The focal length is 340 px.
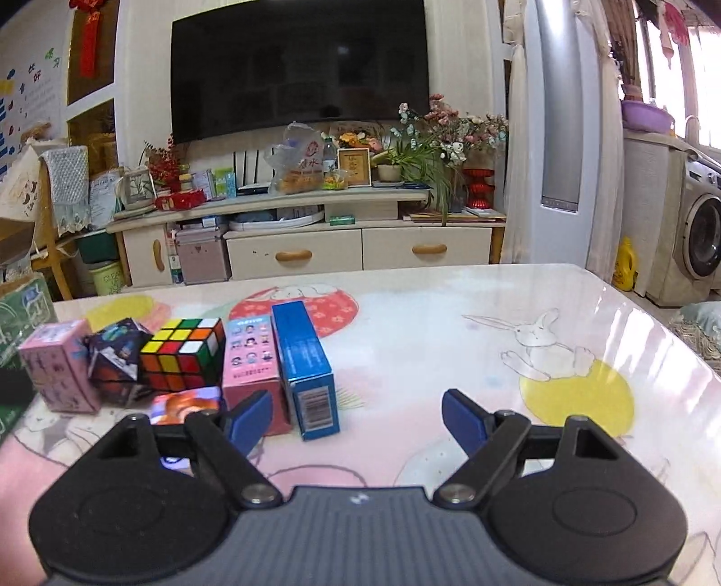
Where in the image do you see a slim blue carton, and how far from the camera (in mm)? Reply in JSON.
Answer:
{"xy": [306, 365], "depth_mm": 187}

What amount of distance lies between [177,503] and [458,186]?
56.12 inches

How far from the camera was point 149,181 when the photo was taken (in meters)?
1.19

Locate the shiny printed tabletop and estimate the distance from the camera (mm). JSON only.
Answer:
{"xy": [450, 315], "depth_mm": 324}

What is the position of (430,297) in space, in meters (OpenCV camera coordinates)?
(0.076, -0.020, 0.363)

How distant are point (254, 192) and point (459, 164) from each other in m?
0.86

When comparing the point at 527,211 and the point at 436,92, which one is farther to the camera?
the point at 436,92

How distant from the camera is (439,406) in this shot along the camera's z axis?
0.705 ft

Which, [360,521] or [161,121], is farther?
[161,121]

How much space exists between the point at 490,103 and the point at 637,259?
3.309 feet

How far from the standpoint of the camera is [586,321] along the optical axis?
0.30 meters

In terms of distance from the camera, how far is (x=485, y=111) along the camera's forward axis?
1.26 meters

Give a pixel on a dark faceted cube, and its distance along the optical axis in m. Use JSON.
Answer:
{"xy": [116, 356], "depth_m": 0.194}

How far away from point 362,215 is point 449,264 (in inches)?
15.36

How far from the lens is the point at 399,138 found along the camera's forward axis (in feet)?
4.20

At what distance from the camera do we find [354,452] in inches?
7.31

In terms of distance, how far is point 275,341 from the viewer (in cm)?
22.2

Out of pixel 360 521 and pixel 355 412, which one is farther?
pixel 355 412

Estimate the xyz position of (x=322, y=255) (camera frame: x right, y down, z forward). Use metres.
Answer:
(-0.140, -0.227, 1.243)

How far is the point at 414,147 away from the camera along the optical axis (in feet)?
4.13
